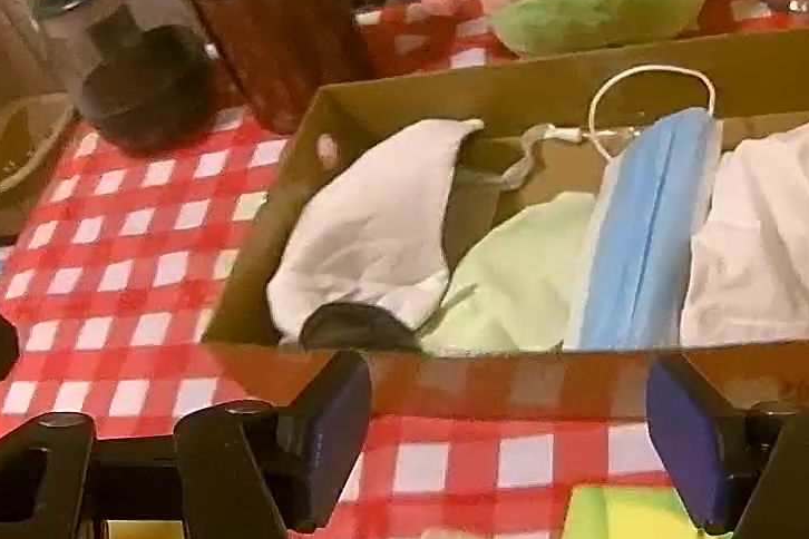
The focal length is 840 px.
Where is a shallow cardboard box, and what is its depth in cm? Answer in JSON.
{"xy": [779, 77], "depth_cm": 44.6}
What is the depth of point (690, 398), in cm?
10.6
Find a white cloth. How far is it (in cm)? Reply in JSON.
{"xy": [364, 237], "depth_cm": 41.4}
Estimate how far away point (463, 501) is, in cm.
35.4
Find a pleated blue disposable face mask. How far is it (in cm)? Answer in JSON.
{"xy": [655, 187], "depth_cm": 40.1}
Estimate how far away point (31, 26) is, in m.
1.676
